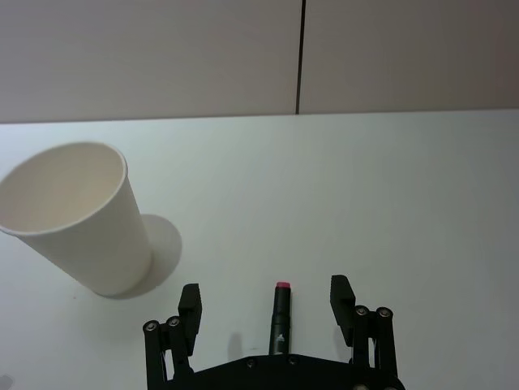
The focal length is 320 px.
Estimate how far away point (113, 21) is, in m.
0.378
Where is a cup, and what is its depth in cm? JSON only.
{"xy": [81, 220], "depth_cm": 21.1}
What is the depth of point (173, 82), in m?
0.439
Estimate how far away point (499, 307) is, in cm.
30.7
